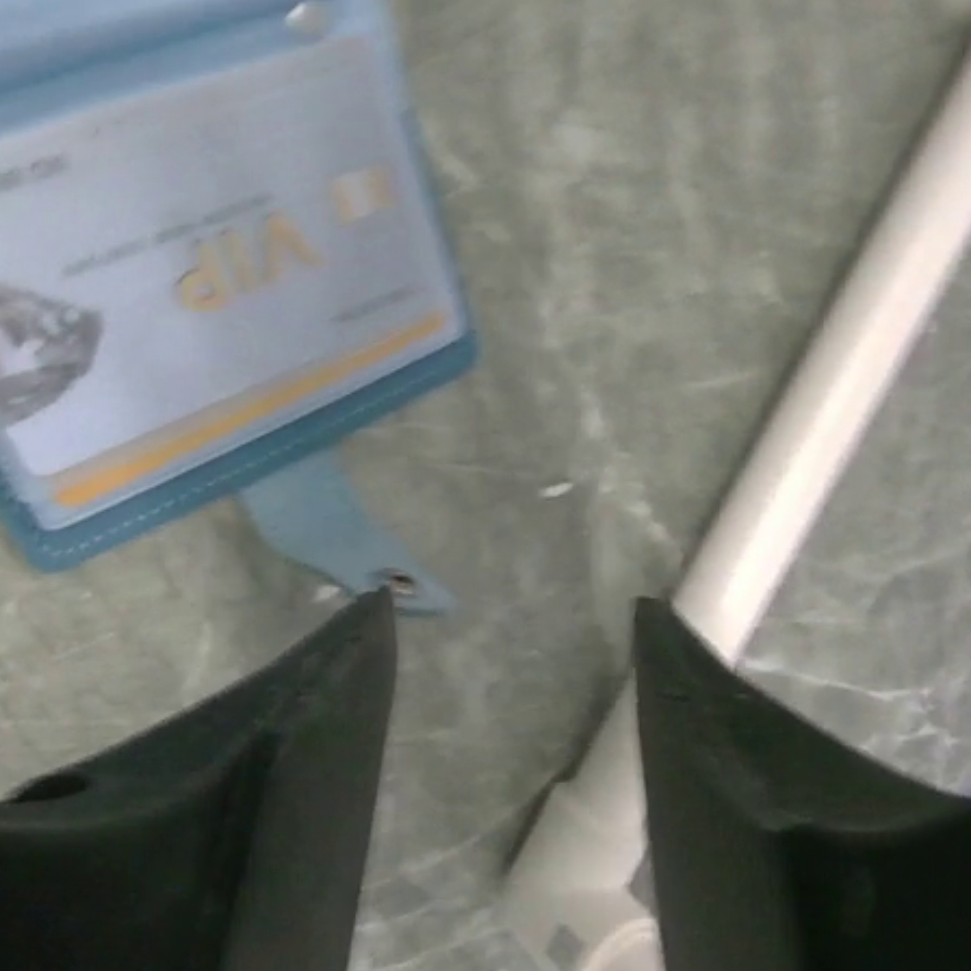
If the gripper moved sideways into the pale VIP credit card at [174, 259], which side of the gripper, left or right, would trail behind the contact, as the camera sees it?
Right
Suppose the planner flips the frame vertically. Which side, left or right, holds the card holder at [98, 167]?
Left
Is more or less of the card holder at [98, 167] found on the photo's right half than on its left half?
Less
